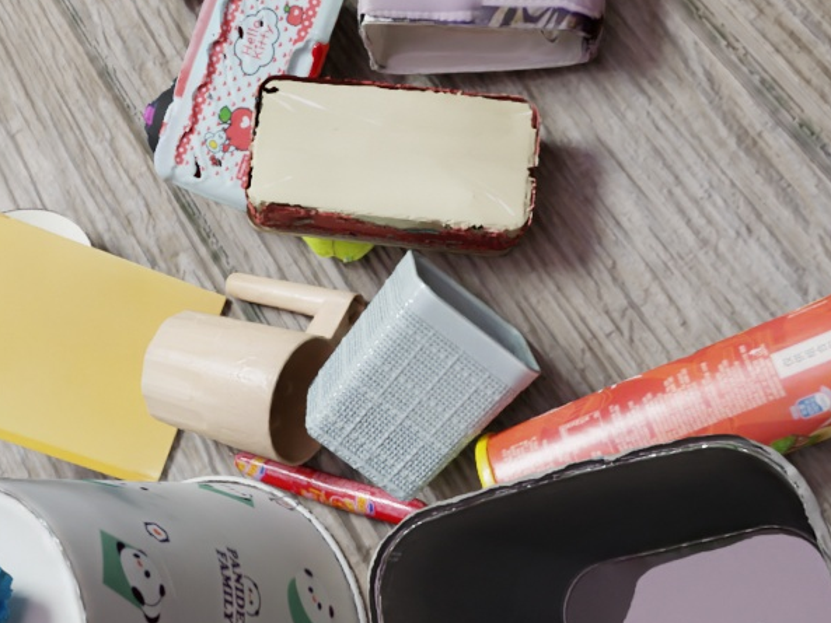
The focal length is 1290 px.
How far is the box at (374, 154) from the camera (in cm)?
76.2
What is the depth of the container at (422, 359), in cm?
75.0
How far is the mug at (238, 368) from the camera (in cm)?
83.3
